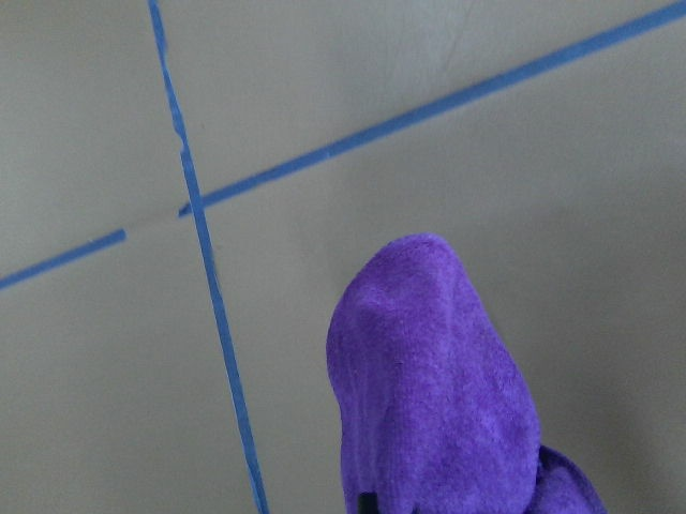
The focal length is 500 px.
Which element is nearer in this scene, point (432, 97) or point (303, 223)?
point (432, 97)

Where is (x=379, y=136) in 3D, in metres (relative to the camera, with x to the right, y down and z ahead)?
(0.025, -0.082, 0.342)

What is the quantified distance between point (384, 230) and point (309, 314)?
0.079 meters

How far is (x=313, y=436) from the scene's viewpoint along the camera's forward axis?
0.344 metres

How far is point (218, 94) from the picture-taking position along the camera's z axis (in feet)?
1.270

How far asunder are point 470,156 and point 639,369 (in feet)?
0.528

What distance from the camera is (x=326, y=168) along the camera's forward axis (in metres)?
0.354

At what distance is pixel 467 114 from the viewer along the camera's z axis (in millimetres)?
323

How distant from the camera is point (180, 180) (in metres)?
0.393

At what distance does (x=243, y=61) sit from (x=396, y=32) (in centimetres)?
11.9

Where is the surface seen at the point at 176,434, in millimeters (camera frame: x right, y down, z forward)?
(-129, 137, 380)

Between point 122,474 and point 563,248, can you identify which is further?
point 122,474

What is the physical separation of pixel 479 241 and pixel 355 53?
0.525 ft

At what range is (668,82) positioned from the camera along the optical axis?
0.940 feet

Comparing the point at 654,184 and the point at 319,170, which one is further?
the point at 319,170

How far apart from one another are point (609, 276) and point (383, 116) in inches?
6.94

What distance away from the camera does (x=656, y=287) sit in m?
0.283

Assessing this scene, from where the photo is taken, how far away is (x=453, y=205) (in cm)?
32.3

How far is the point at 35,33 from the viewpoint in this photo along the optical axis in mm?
456

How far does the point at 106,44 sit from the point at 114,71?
0.088 ft

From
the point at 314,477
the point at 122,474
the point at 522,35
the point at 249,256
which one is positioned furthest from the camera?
the point at 122,474

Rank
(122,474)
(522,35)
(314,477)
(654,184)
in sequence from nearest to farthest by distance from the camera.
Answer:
(654,184), (522,35), (314,477), (122,474)

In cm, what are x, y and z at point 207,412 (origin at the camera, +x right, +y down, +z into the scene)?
(-10.3, 11.8, 37.2)
